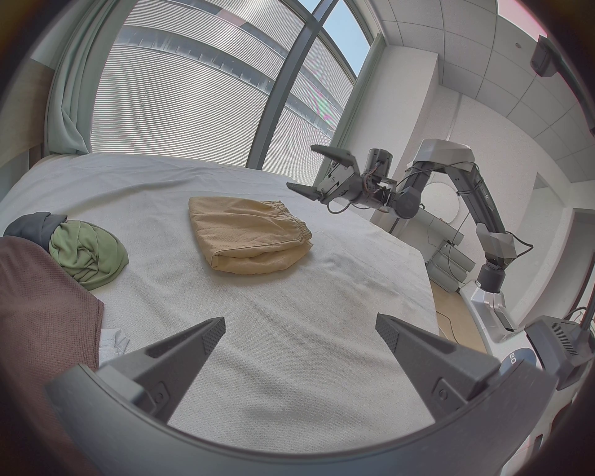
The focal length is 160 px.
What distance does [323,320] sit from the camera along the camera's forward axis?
0.229 m

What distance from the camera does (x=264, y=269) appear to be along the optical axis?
10.23 inches

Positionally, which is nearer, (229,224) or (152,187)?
(229,224)

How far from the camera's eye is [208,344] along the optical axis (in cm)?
7.0

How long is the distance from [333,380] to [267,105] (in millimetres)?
1718

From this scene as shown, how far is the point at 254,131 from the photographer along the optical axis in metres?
1.262

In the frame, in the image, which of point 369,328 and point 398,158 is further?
point 398,158

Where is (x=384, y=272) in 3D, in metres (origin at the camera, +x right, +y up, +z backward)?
(0.264, -0.105, -0.445)

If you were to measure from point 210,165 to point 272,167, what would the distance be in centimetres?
78.0

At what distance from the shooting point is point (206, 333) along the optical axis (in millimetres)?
70

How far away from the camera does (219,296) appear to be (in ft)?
0.647

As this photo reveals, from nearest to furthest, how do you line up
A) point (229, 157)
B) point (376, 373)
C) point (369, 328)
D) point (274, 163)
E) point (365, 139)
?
point (376, 373), point (369, 328), point (229, 157), point (274, 163), point (365, 139)

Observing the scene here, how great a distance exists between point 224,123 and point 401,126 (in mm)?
1948

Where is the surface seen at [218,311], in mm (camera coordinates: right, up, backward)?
(-99, -91, -178)

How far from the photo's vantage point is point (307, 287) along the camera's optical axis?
284 millimetres

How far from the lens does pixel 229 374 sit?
0.400 ft

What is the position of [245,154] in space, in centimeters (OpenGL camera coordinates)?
(-47.4, 77.0, -133.0)

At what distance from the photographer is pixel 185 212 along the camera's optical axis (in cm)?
32.5

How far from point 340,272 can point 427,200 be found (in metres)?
2.607

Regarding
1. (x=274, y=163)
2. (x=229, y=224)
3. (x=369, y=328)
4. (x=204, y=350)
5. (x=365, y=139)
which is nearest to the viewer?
(x=204, y=350)

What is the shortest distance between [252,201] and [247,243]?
0.531 feet

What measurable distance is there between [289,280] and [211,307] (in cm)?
14.1
